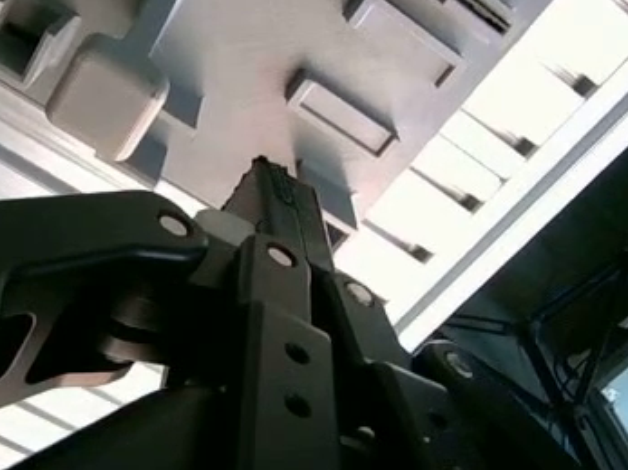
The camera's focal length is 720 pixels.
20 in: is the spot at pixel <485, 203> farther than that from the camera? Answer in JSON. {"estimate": false}
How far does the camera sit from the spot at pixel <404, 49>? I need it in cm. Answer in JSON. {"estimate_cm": 34.0}
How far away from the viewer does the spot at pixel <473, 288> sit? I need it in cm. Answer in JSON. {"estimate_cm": 42.9}
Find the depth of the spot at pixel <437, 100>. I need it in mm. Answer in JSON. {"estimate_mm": 361}
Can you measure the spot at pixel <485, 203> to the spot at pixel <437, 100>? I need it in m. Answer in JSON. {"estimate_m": 0.072}
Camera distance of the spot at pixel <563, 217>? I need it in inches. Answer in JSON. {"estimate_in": 54.1}
